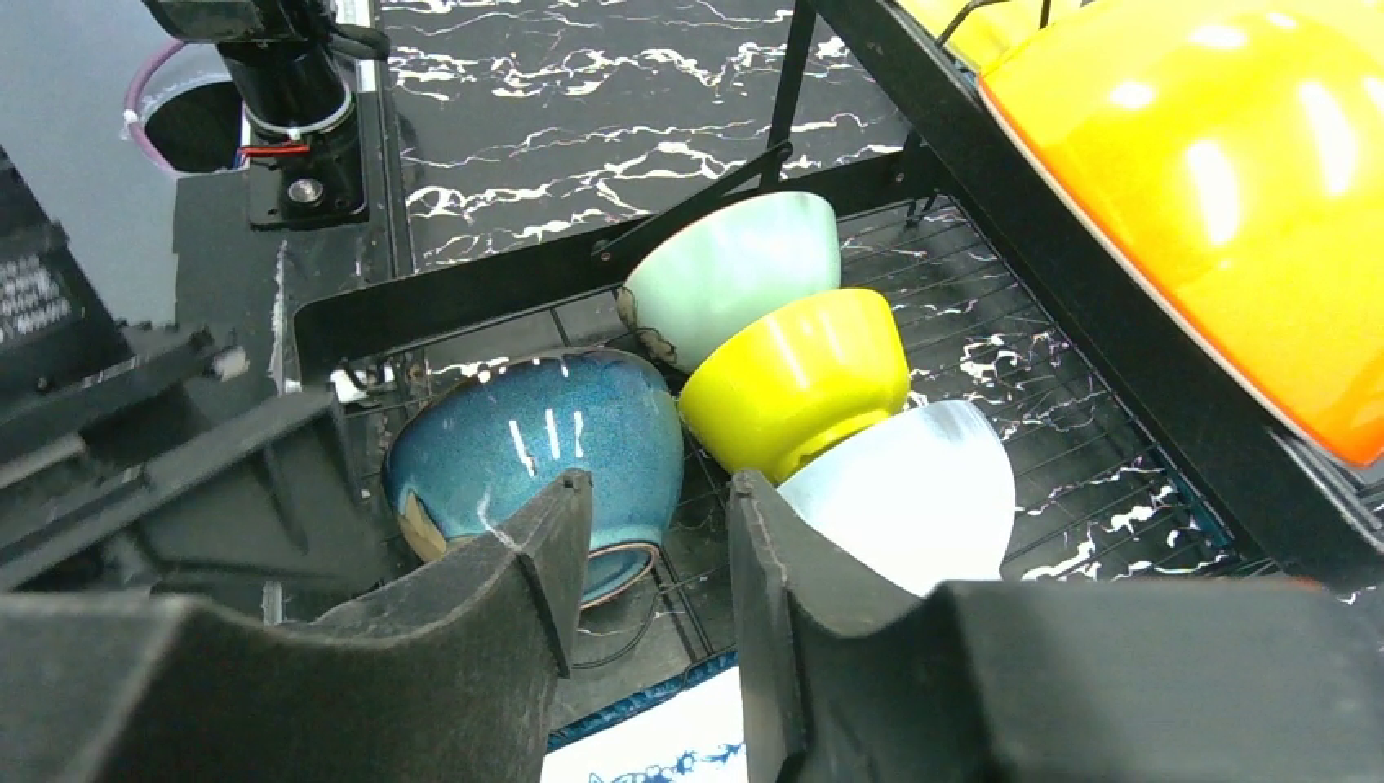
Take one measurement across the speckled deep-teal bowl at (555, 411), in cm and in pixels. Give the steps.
Actual size ≈ 10.2 cm
Edge pixels: (409, 423), (676, 499)
Apparent size = √((676 − 409)² + (499 − 423)²) = 278 px
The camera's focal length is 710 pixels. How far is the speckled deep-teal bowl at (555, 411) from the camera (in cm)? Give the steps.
Distance = focal length × actual size / apparent size = 710 × 10.2 / 278 = 26.1 cm
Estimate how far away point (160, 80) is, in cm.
48.8
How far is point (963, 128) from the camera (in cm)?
16.5
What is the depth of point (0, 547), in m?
0.152
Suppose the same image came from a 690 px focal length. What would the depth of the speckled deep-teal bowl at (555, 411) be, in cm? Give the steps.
Distance = focal length × actual size / apparent size = 690 × 10.2 / 278 = 25.3 cm
